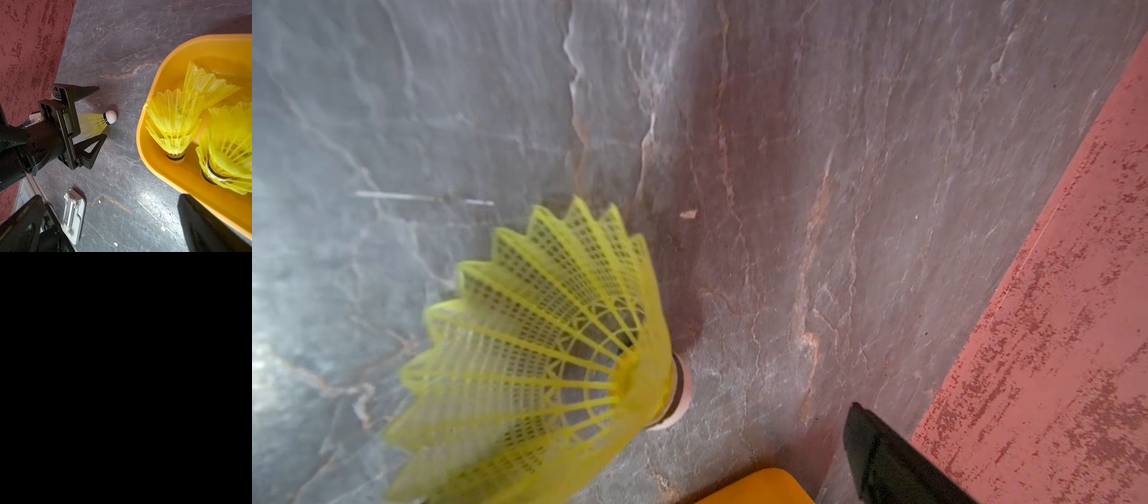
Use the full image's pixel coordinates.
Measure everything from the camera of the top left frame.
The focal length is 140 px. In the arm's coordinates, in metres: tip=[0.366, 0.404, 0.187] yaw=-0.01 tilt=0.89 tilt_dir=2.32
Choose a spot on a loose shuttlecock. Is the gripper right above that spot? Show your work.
Loose shuttlecock: at (93, 126)
Going straight down, the gripper lands at: (165, 178)
Error right in the picture ≈ -0.159 m
Error up in the picture ≈ 0.073 m
Picture right, in the arm's axes = (cos(yaw), sin(yaw)) = (cos(-0.01), sin(-0.01)) = (1.000, -0.010)
Picture up, in the arm's axes = (-sin(yaw), cos(yaw)) = (0.010, 1.000)
Move = error right * picture right + error up * picture up = -0.159 * (1.000, -0.010) + 0.073 * (0.010, 1.000) = (-0.158, 0.075) m
New position = tip + move = (0.366, 0.404) + (-0.158, 0.075) = (0.208, 0.479) m
Distance to move = sqrt((-0.158)^2 + 0.075^2) = 0.175 m
Lined up (within 0.02 m)? 0.175 >= 0.02, so no
